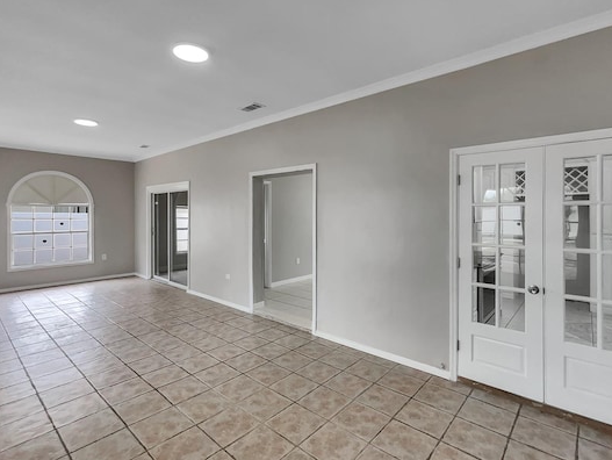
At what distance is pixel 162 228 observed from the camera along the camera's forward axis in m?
7.10

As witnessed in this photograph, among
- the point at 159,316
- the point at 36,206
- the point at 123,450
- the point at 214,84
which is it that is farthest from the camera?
the point at 36,206

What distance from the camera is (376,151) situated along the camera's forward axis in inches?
130

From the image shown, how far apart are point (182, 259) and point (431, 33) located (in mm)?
6349

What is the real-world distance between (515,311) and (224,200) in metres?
4.13

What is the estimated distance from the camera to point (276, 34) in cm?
235

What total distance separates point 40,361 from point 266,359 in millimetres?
2243

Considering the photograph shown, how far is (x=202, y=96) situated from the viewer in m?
3.61

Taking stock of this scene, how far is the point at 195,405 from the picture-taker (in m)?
2.50

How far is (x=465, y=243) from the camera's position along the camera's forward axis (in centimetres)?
278

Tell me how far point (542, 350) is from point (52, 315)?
5951 millimetres

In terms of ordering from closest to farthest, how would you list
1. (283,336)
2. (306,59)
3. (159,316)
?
(306,59)
(283,336)
(159,316)

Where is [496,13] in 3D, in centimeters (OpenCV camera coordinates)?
(125, -142, 211)

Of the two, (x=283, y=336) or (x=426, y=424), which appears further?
(x=283, y=336)

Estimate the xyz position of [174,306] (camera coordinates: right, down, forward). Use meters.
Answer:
(-2.09, 1.21, 5.20)

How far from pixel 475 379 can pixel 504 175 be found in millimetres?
1710

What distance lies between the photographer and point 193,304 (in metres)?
5.27

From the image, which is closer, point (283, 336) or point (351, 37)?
point (351, 37)

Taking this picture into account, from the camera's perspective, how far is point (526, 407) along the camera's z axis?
8.11 feet

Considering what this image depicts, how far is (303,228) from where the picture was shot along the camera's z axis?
7.09 m

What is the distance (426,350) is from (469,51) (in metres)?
2.59

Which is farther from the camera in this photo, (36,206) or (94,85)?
(36,206)

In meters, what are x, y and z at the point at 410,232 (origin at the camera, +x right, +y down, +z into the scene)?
(0.99, 0.03, 3.08)
